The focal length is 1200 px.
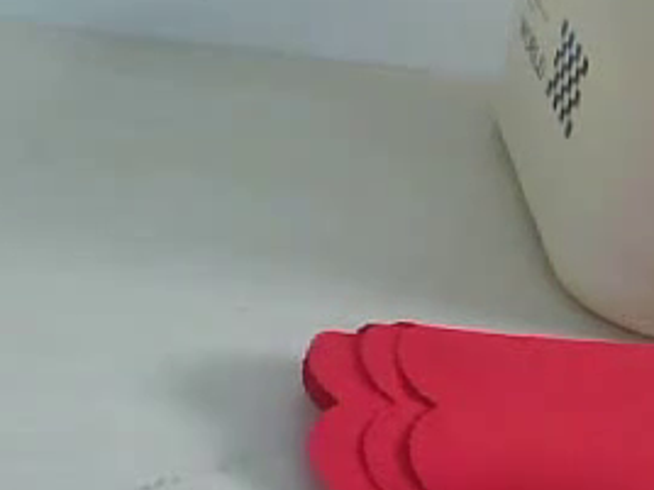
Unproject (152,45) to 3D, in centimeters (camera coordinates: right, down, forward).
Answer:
(-9.6, -11.0, 66.1)

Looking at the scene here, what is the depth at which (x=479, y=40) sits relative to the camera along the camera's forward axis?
678 millimetres

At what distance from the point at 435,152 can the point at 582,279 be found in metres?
0.134

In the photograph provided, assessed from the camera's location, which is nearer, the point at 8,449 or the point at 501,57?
the point at 8,449

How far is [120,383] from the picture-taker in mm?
413

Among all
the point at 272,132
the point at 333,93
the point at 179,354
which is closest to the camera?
the point at 179,354

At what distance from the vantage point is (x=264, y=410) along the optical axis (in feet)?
1.357

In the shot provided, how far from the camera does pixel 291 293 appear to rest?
479mm

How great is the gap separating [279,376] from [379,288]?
0.248 ft

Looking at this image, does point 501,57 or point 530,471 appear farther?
point 501,57

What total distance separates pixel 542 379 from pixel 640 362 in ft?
0.134

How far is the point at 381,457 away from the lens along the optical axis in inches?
15.18

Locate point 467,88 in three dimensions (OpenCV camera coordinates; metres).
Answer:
(0.074, -0.084, 0.668)

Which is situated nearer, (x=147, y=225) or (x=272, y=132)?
(x=147, y=225)

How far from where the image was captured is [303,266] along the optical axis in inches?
19.51

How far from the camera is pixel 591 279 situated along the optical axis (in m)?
0.487

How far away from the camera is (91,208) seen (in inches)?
20.02

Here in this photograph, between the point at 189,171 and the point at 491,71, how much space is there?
0.215 meters

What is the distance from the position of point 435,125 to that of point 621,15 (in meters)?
0.178

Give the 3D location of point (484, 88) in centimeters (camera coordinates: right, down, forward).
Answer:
(8.4, -8.4, 67.1)

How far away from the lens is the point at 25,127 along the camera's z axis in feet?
1.839

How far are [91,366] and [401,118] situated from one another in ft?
0.870

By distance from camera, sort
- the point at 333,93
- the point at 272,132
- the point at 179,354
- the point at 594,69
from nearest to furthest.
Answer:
the point at 179,354, the point at 594,69, the point at 272,132, the point at 333,93
